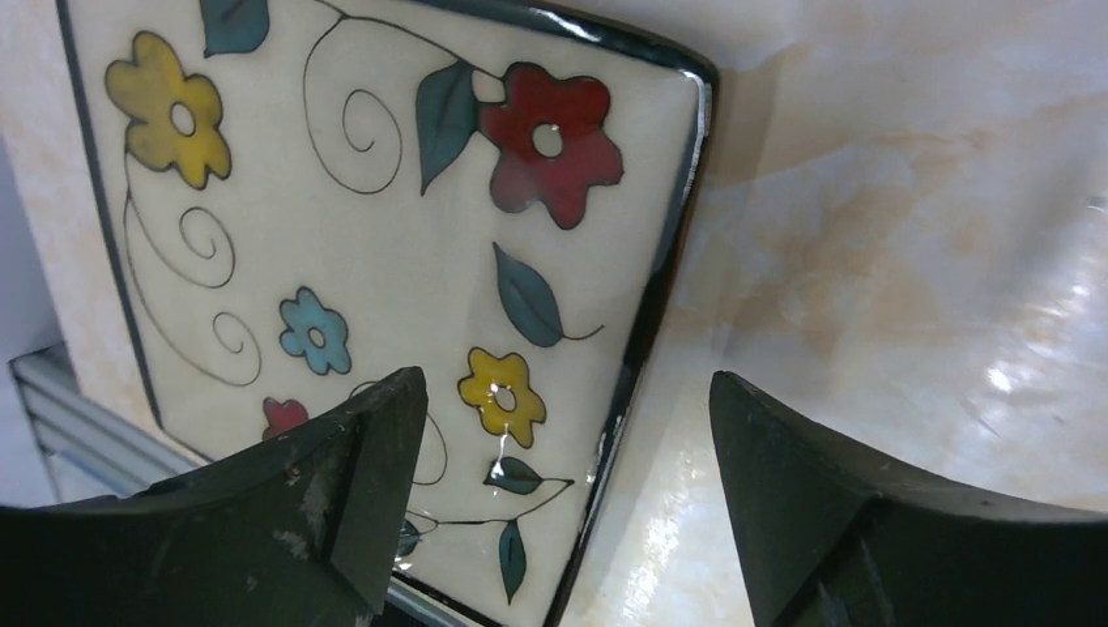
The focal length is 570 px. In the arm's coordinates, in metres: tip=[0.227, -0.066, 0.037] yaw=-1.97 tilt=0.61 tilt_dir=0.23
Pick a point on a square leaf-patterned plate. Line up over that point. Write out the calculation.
Square leaf-patterned plate: pixel (393, 170)
Where the gripper would land: (579, 367)
Offset right in the image ≈ -0.059 m
Offset up in the image ≈ 0.051 m
Image right, in the arm's axes = (cos(yaw), sin(yaw)) = (cos(-1.97), sin(-1.97)) = (-0.389, -0.921)
Image up, in the arm's axes = (-sin(yaw), cos(yaw)) = (0.921, -0.389)
Move = offset right * image right + offset up * image up = -0.059 * (-0.389, -0.921) + 0.051 * (0.921, -0.389) = (0.070, 0.035) m
New position = tip + move = (0.227, -0.066) + (0.070, 0.035) = (0.297, -0.031) m
Distance to move = sqrt(0.070^2 + 0.035^2) = 0.078 m
Already lined up (within 0.02 m)? 0.078 >= 0.02, so no
